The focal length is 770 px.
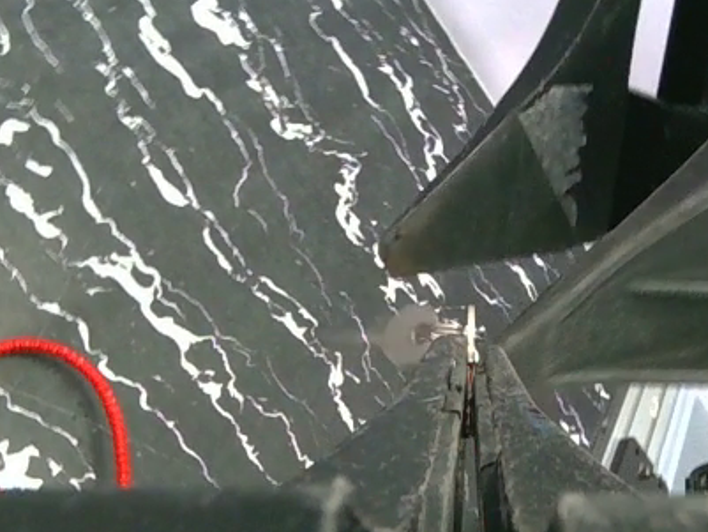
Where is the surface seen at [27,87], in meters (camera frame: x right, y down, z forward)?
(-0.154, -0.086, 0.395)

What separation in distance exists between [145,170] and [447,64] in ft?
1.07

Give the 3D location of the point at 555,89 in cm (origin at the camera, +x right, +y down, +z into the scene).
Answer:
(5.7, -5.0, 21.1)

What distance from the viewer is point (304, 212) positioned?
485mm

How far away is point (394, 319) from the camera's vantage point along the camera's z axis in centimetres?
50.2

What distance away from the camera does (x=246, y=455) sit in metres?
0.40

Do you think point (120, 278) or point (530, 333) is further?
point (120, 278)

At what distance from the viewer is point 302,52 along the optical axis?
0.54 metres

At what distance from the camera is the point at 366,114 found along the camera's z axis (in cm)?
55.9

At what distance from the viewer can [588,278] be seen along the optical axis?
15.4cm

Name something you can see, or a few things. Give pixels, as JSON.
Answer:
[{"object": "small silver key ring", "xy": [440, 336]}]

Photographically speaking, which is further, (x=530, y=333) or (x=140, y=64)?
(x=140, y=64)

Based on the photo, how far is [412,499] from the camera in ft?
0.23

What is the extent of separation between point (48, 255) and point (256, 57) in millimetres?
200

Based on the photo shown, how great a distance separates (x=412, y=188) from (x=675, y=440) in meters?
0.37

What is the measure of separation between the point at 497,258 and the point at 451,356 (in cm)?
10.5

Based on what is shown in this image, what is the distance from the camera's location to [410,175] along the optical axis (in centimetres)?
56.8

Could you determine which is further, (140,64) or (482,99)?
(482,99)
